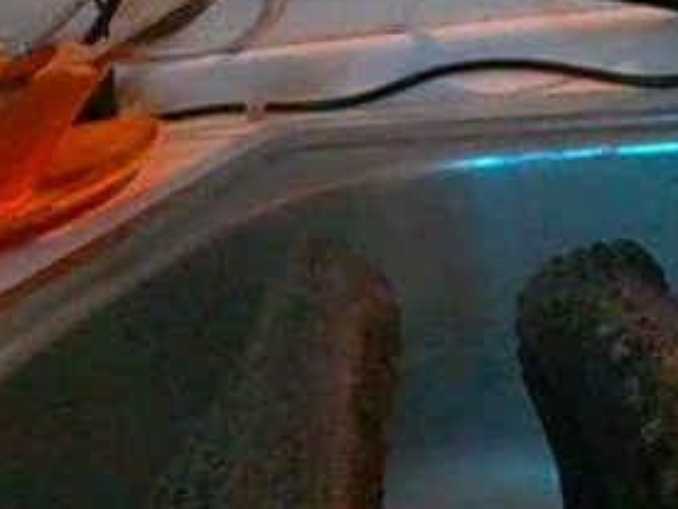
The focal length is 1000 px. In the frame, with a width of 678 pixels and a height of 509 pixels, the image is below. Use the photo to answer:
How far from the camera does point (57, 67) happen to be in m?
0.39

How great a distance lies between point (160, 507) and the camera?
0.07 metres

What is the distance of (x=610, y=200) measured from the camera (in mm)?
410

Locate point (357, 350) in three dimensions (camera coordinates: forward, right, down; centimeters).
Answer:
(8.1, 0.2, 0.8)

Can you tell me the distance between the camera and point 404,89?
0.53 metres

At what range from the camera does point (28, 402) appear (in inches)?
12.14

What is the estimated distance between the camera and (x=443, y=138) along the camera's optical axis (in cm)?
44.8

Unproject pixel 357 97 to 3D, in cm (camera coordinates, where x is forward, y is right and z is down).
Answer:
(53.7, 1.1, -8.6)

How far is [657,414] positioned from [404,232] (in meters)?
0.36

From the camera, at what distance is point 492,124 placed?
1.468 feet

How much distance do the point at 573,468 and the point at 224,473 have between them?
3.5 cm

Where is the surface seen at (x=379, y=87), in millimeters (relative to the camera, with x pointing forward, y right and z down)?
(534, 23, -91)

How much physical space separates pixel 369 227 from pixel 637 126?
123 mm

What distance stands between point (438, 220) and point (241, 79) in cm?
18.8

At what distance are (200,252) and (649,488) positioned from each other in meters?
0.33

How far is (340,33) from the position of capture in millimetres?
547

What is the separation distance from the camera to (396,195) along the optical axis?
0.43 meters
